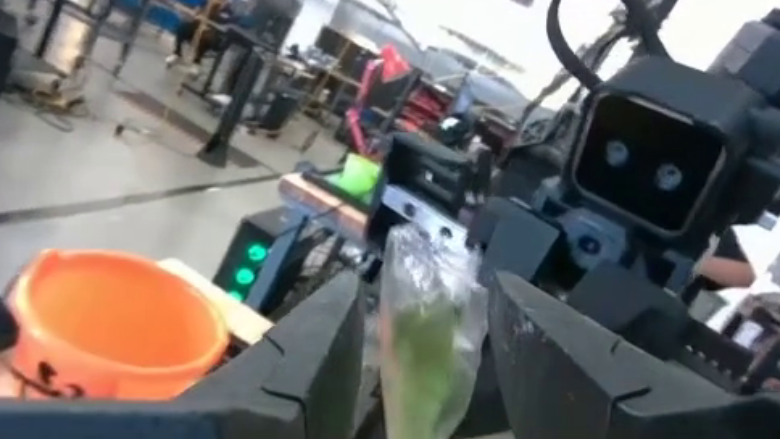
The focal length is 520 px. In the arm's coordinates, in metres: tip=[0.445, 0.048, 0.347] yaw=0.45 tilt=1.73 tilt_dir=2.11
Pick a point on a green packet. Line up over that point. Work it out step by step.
Green packet: at (419, 341)
Spot straight below the gripper: (417, 324)
Gap right in the picture ≈ 0.003 m
Gap up in the picture ≈ 0.002 m
Picture right, in the arm's axes = (cos(yaw), sin(yaw)) = (cos(0.45), sin(0.45)) = (0.900, 0.435)
Picture up, in the arm's axes = (-sin(yaw), cos(yaw)) = (-0.435, 0.900)
Move = gap right × picture right + gap up × picture up = 0.003 × (0.900, 0.435) + 0.002 × (-0.435, 0.900) = (0.002, 0.003) m
Target = tip + move = (0.445, 0.048) + (0.002, 0.003) = (0.447, 0.051) m
Length of the move = √(0.002² + 0.003²) = 0.004 m
Lined up already (within 0.02 m)? 0.004 < 0.02, so yes
